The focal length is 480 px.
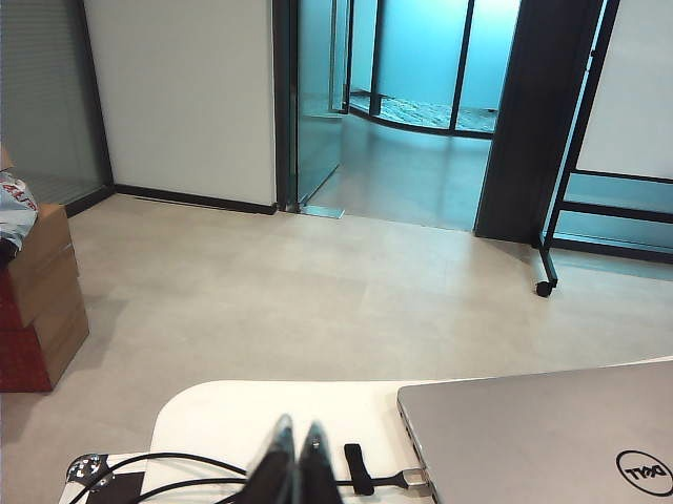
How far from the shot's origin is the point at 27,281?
1.223 metres

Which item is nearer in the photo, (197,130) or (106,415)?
(106,415)

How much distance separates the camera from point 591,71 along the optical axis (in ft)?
5.881

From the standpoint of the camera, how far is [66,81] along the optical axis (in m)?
2.339

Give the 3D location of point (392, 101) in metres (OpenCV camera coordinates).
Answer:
(0.317, -1.022, 3.207)

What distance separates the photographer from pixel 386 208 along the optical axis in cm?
277.5

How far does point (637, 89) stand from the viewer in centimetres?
177.1

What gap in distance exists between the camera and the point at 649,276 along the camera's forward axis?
2180mm

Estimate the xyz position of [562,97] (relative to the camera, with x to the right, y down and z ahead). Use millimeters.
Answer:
(942, -681, 2087)

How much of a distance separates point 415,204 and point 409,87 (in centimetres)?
80.5

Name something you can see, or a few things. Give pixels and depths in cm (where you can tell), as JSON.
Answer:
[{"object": "table", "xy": [221, 420], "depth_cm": 40.7}, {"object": "charging cable", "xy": [182, 455]}, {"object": "silver laptop", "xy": [547, 440], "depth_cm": 38.2}]

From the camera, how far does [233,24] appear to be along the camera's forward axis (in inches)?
86.99

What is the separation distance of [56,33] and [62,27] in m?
0.051

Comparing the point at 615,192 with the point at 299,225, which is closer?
the point at 615,192

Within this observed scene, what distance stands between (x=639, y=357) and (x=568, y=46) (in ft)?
4.181

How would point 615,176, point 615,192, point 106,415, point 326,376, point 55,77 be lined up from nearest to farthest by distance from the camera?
1. point 106,415
2. point 326,376
3. point 615,176
4. point 615,192
5. point 55,77

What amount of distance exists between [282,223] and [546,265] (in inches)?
50.94

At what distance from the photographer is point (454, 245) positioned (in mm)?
2371
